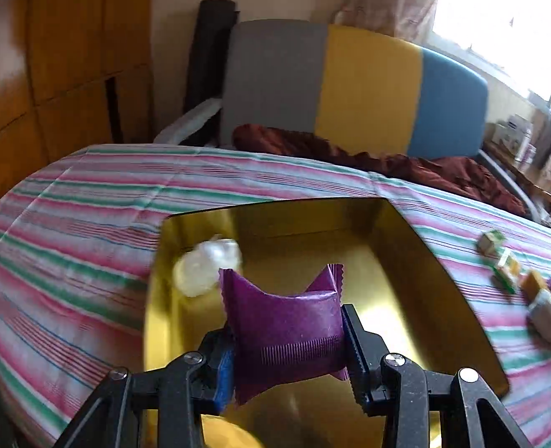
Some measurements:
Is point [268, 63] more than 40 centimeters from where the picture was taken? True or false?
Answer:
True
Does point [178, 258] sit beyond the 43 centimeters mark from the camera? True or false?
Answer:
False
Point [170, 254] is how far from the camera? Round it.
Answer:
26 centimeters
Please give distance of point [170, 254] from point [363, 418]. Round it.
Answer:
25 centimeters
